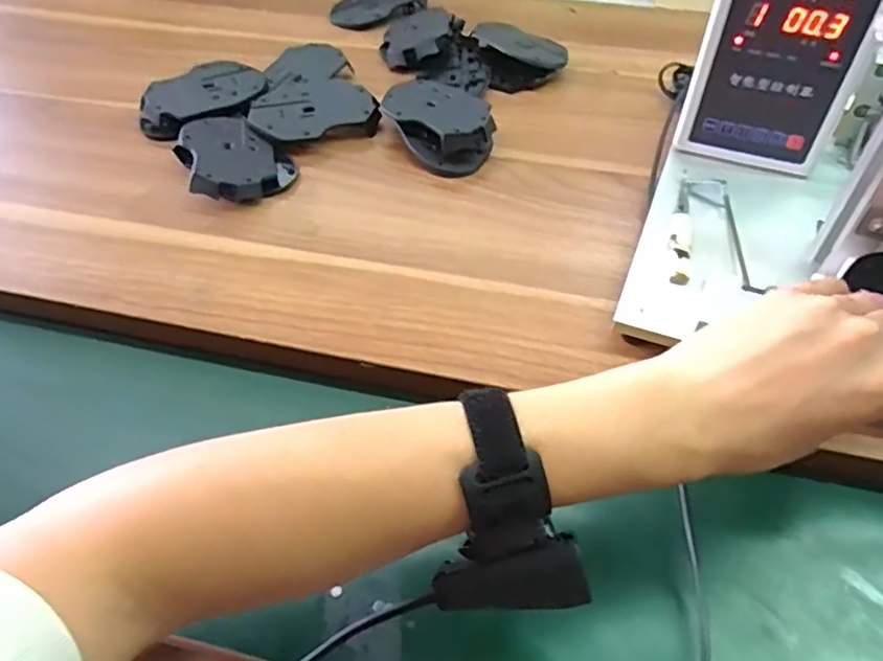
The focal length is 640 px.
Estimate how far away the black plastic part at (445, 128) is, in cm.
57.6
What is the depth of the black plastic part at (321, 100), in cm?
61.4
